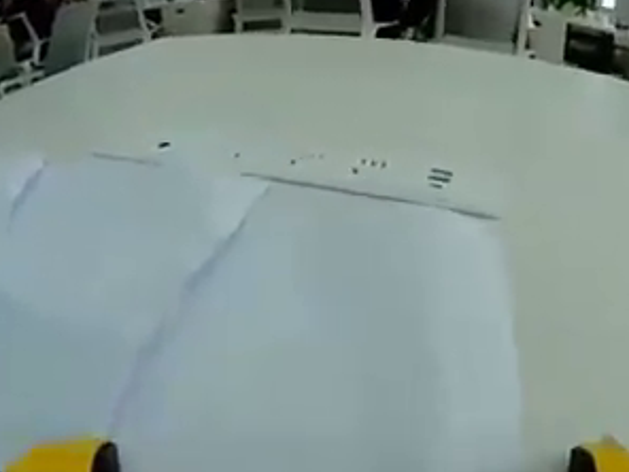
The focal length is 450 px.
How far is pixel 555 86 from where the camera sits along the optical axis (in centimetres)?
50.3

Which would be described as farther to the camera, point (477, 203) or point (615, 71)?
point (615, 71)

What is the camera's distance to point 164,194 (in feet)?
0.84

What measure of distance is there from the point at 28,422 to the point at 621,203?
1.079ft

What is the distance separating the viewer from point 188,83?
1.644 ft

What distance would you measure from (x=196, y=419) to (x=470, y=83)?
0.47 metres

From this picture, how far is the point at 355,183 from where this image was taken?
25.8 centimetres

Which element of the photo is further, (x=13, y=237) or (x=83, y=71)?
(x=83, y=71)

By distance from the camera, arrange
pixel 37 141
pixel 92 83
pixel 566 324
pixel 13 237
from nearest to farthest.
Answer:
1. pixel 566 324
2. pixel 13 237
3. pixel 37 141
4. pixel 92 83

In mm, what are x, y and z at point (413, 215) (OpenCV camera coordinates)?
(50, -10, 225)

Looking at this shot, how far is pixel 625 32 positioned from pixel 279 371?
3.17 m

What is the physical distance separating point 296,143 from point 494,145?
14.6 centimetres

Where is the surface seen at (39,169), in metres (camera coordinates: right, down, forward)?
(-0.223, -0.055, 0.310)

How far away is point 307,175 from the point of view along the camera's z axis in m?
0.27

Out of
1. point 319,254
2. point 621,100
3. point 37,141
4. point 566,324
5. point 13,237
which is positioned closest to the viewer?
point 566,324

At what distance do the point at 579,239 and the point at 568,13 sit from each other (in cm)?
316.1

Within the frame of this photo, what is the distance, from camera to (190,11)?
3.03 metres

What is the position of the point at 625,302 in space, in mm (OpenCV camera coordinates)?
(136, 29, 160)

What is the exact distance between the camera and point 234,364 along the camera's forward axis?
146 mm

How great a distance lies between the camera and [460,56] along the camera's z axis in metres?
0.63

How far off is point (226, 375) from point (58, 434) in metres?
0.06

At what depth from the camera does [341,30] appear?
1.97 m

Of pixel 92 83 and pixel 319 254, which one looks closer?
pixel 319 254
